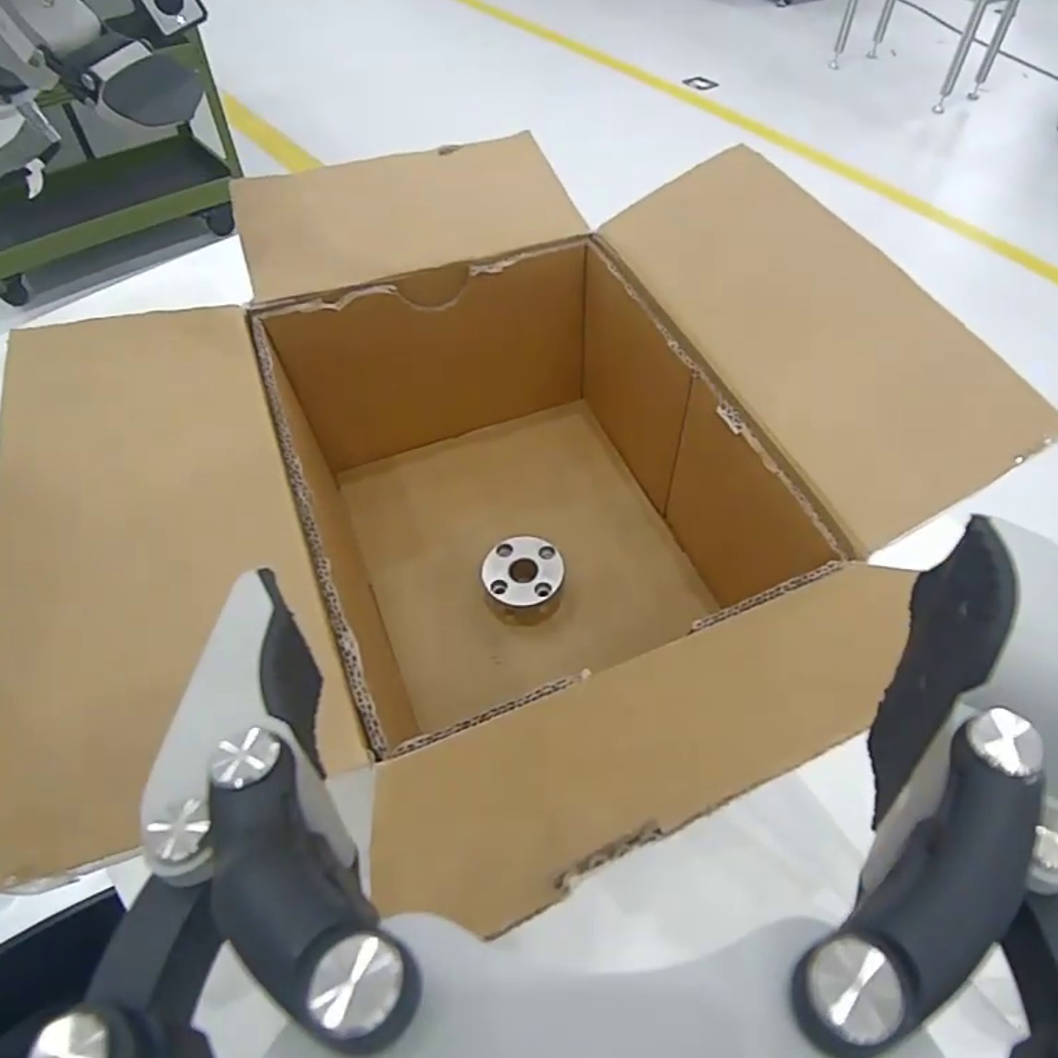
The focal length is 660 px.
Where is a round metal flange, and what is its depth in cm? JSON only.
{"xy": [524, 568], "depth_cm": 45.8}
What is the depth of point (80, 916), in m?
0.561
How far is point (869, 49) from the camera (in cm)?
318.4
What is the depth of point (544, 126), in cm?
234.8
